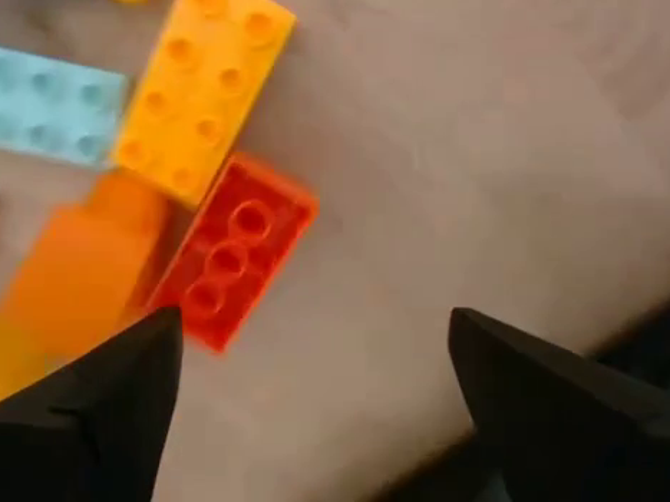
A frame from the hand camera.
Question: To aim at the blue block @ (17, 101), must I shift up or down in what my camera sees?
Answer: up

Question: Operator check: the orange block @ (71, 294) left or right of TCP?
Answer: left

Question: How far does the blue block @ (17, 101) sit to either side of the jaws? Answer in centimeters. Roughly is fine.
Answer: left 9

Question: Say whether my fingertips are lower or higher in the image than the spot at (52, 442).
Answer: higher

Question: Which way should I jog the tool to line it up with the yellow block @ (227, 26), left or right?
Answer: left

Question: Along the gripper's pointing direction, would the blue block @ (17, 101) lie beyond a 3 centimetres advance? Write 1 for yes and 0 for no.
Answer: 1

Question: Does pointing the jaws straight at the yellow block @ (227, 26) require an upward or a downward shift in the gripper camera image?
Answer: up

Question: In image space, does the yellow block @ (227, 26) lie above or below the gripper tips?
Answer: above

